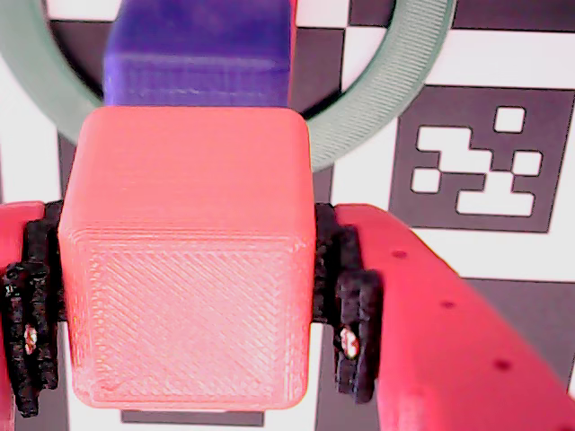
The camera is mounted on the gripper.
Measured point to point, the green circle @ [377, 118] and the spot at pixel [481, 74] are two centimetres apart.
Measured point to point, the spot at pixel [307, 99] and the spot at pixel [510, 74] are four centimetres apart.
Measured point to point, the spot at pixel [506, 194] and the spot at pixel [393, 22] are four centimetres apart.
